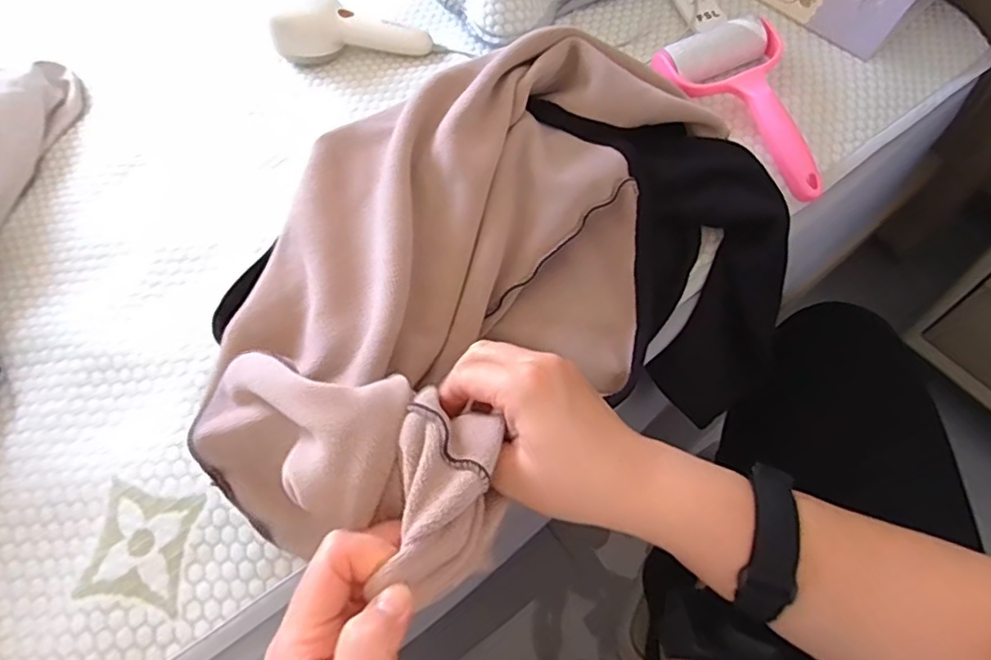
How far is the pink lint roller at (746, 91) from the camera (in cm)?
55.1
